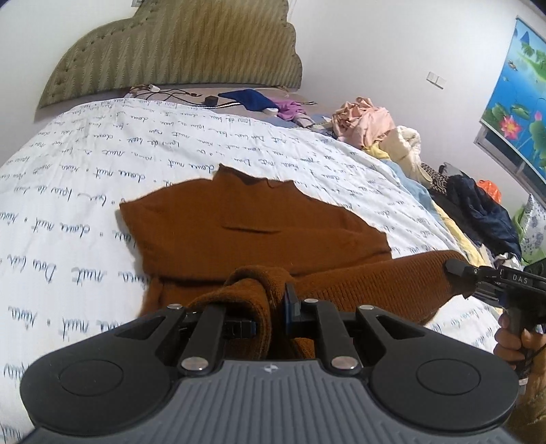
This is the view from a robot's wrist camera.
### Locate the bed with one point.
<84, 191>

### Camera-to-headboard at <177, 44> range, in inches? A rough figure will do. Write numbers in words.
Thirty-six inches

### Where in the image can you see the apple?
Not found

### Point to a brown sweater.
<252, 221>

